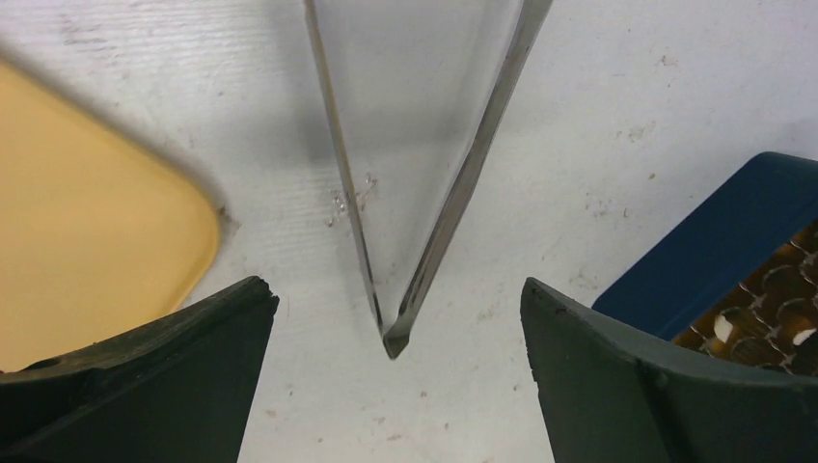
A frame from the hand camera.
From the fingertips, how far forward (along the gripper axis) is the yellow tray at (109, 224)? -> around 51 millimetres
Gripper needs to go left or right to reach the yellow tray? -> left
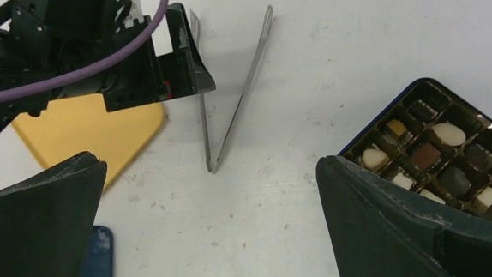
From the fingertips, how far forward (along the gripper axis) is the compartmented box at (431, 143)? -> around 175 millimetres
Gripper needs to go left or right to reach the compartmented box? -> right
